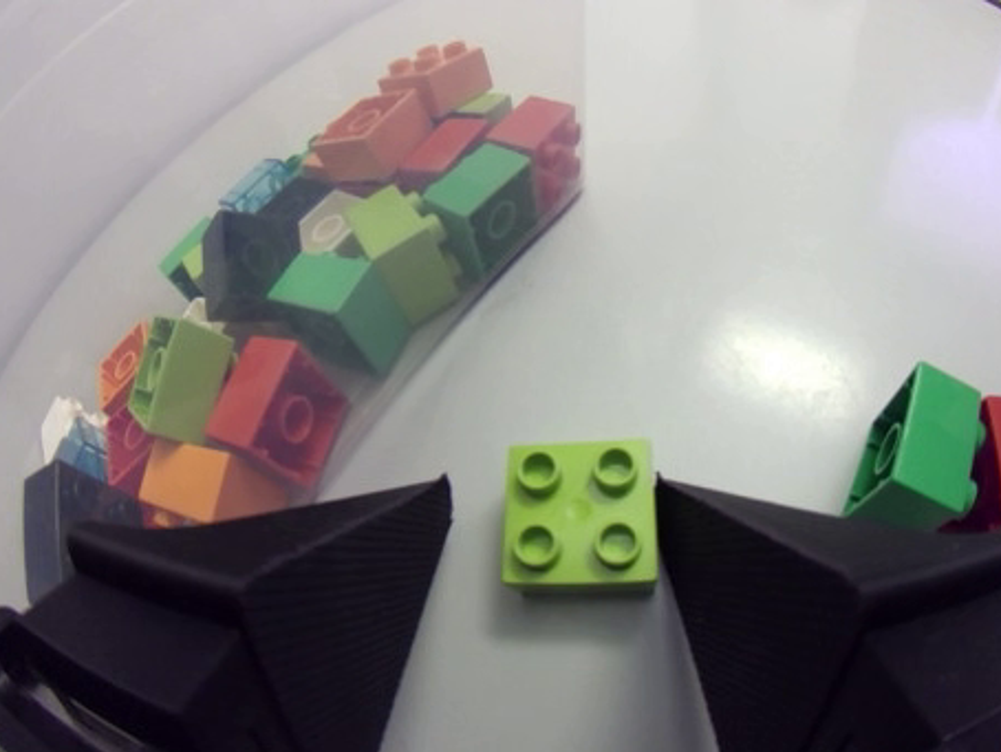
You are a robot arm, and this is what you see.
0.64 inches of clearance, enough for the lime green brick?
no
